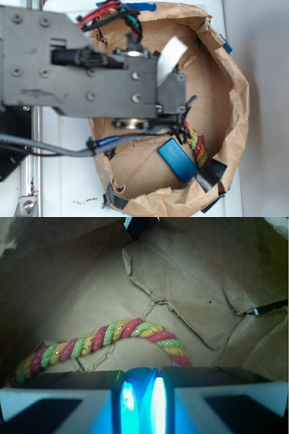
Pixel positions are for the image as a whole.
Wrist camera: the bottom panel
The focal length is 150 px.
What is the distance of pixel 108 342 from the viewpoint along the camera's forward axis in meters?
0.144

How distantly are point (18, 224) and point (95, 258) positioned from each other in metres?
0.085

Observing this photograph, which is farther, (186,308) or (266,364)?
(186,308)

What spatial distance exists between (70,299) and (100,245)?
68mm

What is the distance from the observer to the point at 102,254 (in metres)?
0.168

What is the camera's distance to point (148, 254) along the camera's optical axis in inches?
6.75

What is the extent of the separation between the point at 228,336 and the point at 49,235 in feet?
0.634

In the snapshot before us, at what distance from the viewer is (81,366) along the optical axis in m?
0.152

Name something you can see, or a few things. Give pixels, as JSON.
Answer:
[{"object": "blue ball", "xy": [140, 382]}]

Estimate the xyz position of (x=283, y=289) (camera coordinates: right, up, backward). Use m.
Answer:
(0.114, 0.030, -0.103)

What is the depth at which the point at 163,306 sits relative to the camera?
163 mm

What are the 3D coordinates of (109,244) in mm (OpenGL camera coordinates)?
(-31, 95, -167)

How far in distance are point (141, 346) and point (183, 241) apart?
0.124 m

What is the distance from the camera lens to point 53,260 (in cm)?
13.5

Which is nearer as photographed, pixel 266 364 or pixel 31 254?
pixel 266 364

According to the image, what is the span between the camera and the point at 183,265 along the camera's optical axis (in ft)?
0.562

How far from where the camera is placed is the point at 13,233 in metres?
0.090

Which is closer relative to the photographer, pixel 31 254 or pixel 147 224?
pixel 31 254
